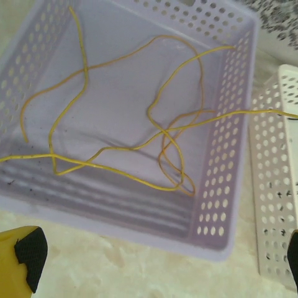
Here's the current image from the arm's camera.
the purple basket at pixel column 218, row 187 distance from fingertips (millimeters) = 199
